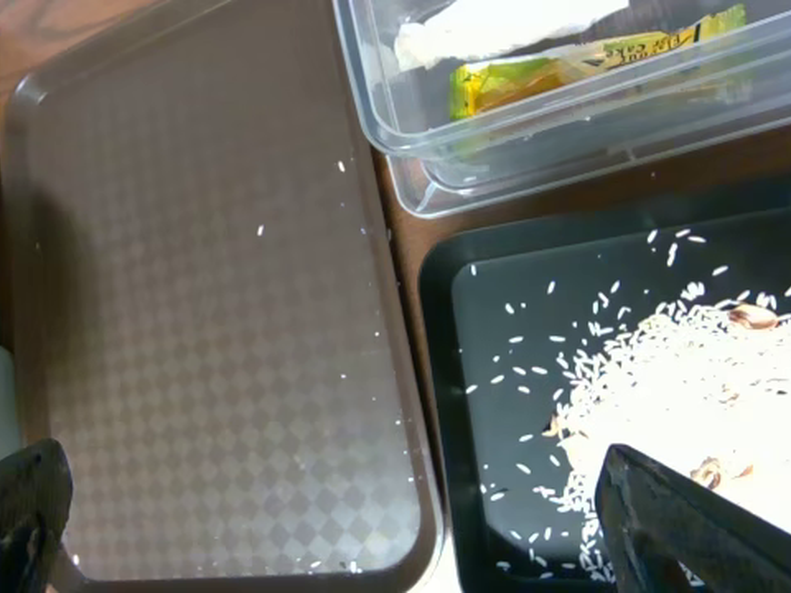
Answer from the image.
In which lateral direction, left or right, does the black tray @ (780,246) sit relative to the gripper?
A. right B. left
A
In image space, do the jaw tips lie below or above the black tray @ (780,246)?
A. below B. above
A
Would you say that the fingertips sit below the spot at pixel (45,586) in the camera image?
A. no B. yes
A
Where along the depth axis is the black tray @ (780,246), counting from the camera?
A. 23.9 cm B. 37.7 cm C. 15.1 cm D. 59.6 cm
A
